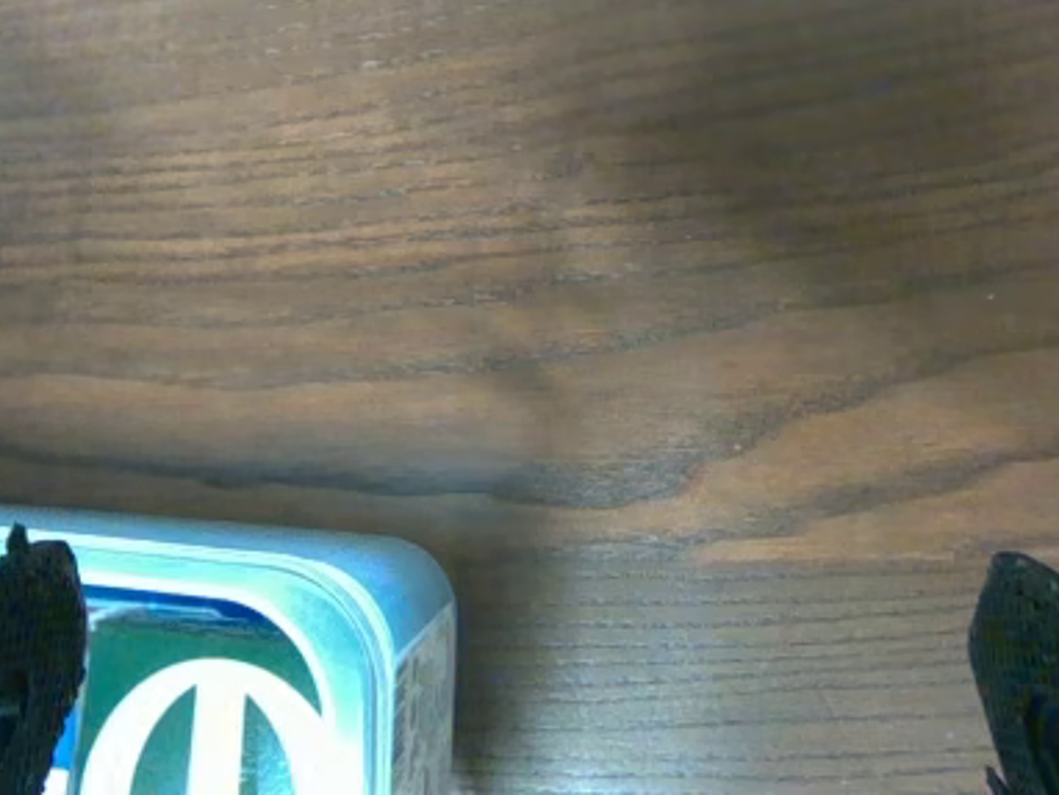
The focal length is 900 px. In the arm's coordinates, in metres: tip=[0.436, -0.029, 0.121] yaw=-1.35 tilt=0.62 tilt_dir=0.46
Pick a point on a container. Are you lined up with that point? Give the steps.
Container: at (267, 688)
Where the gripper would land if it went straight down: (617, 524)
Gap right in the picture ≈ -0.064 m
Gap up in the picture ≈ -0.028 m
Picture right, in the arm's axes = (cos(yaw), sin(yaw)) = (cos(-1.35), sin(-1.35)) = (0.219, -0.976)
Picture up, in the arm's axes = (-sin(yaw), cos(yaw)) = (0.976, 0.219)
Move = gap right × picture right + gap up × picture up = -0.064 × (0.219, -0.976) + (-0.028) × (0.976, 0.219) = (-0.041, 0.056) m
New position = tip + move = (0.436, -0.029) + (-0.041, 0.056) = (0.395, 0.027) m
Length of the move = √((-0.041)² + 0.056²) = 0.069 m
Lined up (within 0.02 m)? 0.069 ≥ 0.02, so no
